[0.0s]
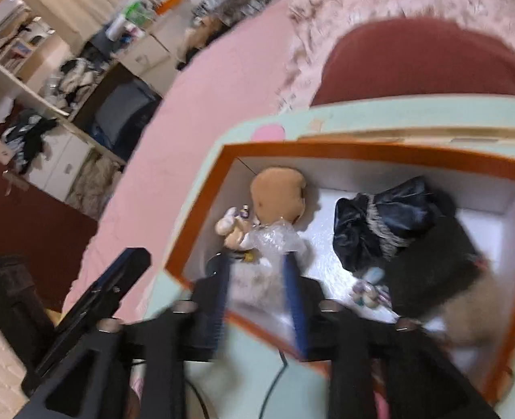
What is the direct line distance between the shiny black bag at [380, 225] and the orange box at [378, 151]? roughly 4.6 cm
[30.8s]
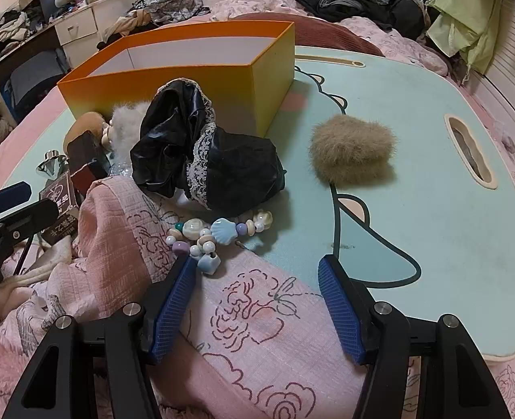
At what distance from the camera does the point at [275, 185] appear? roughly 14.0 cm
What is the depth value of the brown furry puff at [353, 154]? roughly 14.0 cm
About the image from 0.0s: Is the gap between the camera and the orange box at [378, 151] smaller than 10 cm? nope
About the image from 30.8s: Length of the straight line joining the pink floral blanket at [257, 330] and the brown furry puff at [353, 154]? roughly 11.1 cm
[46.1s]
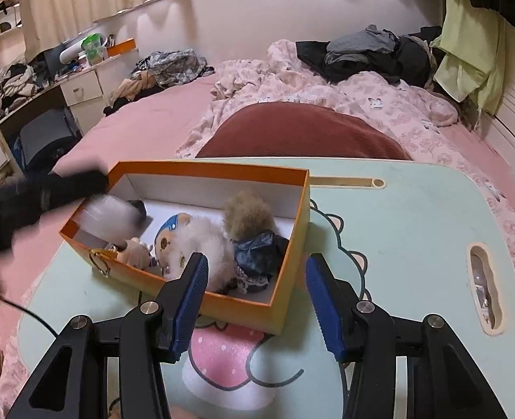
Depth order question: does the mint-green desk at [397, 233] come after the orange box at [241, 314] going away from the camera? yep
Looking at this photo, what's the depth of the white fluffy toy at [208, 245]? roughly 16.6 cm
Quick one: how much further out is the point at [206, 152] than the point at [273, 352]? roughly 21.2 cm
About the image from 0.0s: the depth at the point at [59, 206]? roughly 120.4 cm
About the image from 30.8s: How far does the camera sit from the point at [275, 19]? roughly 33.4 cm
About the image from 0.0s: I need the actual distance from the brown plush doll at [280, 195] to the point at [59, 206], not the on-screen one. roughly 161.7 cm
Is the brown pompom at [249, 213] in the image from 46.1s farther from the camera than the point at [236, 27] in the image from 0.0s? nope
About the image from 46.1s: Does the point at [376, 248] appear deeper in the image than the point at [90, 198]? yep
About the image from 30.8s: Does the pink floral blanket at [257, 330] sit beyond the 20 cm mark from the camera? nope
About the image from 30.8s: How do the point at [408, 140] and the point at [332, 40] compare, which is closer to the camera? the point at [408, 140]
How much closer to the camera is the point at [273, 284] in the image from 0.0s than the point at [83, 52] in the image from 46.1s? 78.2 cm
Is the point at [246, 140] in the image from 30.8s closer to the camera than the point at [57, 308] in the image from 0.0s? yep
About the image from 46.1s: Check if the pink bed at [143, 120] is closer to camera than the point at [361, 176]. nope
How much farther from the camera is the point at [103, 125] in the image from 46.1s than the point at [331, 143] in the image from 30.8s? 88.1 cm
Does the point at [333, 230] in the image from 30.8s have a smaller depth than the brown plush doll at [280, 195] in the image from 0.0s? yep
